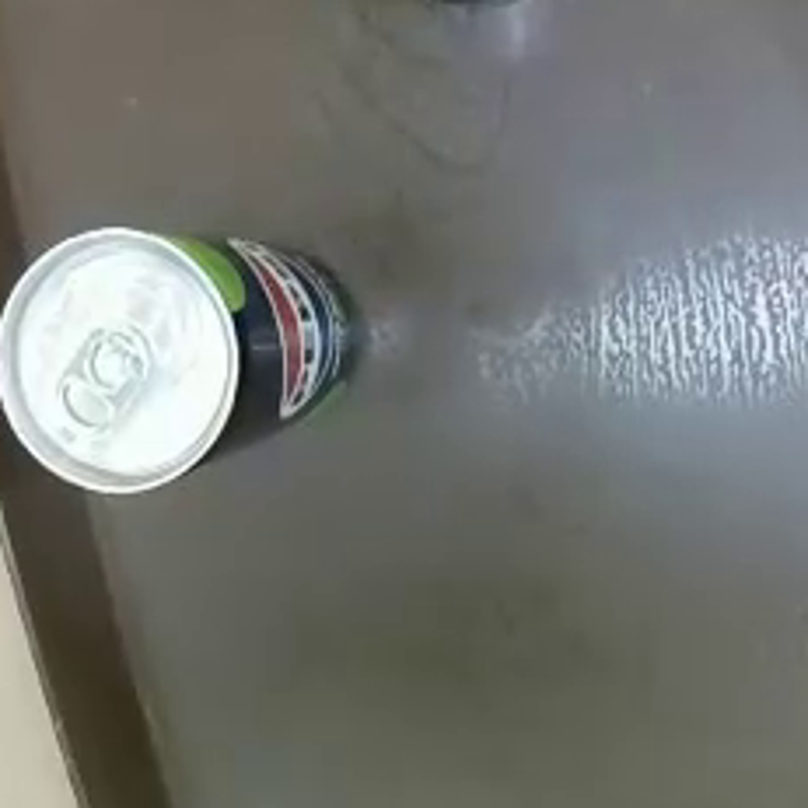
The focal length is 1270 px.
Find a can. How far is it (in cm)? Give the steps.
Pixel: (152, 355)
Endpoints: (111, 229), (220, 448)
Size in the image = sqrt((220 - 111)^2 + (448 - 229)^2) = 245 px
Real size: about 4.9 cm
Depth = focal length * real size / size in the image = 1270 * 4.9 / 245 = 25.4 cm
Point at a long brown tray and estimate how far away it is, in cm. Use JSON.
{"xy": [634, 592], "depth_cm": 36.1}
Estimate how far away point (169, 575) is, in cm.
37.3
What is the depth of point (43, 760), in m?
0.396
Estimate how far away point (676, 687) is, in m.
0.366
